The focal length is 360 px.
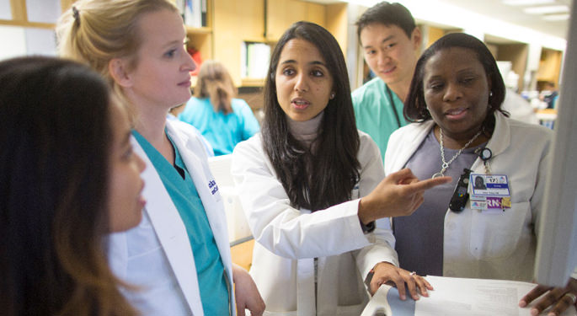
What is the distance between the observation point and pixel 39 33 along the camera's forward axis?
2.12 metres

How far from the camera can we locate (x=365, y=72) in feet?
15.8

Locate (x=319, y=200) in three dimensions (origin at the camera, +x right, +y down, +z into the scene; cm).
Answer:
(11, 14, 124)

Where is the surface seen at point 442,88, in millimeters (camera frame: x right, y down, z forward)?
(499, -226, 1178)

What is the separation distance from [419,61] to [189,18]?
97.0 inches

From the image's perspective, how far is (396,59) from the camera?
1983mm

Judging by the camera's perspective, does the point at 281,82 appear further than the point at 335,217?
Yes

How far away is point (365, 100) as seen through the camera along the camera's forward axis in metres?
2.13

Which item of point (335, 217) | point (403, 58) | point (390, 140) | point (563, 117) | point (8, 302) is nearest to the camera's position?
point (563, 117)

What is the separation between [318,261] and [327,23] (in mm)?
3799

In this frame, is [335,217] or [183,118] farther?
[183,118]

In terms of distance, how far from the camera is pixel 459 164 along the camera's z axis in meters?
1.19

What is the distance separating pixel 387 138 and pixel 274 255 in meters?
1.10

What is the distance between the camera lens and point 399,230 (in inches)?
51.2

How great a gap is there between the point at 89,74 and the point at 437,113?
100cm

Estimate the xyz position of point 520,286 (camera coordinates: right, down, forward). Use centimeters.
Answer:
(64, 36, 101)

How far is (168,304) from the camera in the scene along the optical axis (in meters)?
0.87

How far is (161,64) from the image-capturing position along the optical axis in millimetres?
963

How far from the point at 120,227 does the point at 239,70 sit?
317cm

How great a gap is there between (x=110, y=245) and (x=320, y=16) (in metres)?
4.23

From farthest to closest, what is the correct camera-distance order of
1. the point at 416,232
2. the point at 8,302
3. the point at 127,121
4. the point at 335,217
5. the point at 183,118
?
the point at 183,118 > the point at 416,232 > the point at 335,217 > the point at 127,121 > the point at 8,302

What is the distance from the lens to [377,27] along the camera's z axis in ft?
6.48

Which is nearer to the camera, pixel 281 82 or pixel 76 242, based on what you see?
pixel 76 242
